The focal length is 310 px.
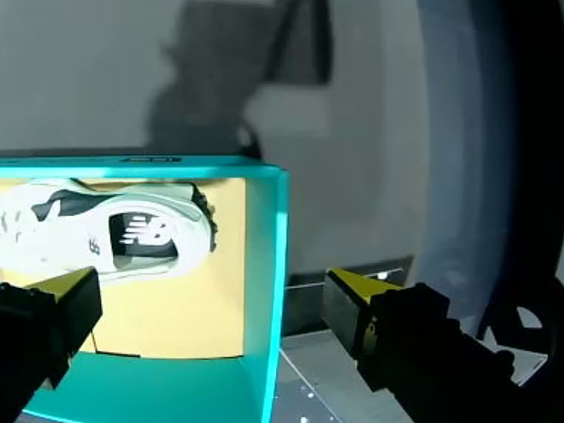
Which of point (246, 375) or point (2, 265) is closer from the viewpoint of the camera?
point (2, 265)

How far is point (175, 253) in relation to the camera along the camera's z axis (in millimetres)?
312

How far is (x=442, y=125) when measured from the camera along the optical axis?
52.74 inches

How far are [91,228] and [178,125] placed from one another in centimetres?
15.9

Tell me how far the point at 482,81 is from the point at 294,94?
161.7 cm

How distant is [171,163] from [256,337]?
0.213 m

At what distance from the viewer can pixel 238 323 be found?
40.7 centimetres

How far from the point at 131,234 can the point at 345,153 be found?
0.279 m

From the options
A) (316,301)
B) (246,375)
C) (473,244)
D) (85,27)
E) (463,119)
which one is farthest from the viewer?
(473,244)

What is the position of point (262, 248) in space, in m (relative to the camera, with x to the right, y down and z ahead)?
(-0.018, 0.036, 0.300)

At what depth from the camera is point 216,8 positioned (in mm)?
310

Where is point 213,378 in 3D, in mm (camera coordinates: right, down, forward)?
(-79, 228, 370)

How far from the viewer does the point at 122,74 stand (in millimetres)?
299

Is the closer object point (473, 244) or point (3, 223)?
point (3, 223)

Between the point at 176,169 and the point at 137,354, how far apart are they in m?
0.317

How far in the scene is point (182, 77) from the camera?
1.052 feet

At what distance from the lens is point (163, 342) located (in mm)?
383

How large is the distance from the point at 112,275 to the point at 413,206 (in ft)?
1.365

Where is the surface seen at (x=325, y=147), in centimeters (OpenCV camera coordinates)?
(5.6, -8.0, 38.9)

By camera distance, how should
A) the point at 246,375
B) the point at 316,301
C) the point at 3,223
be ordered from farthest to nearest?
1. the point at 316,301
2. the point at 246,375
3. the point at 3,223

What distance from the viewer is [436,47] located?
1.251 m

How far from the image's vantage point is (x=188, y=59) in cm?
31.7

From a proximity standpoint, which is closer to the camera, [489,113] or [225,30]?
[225,30]
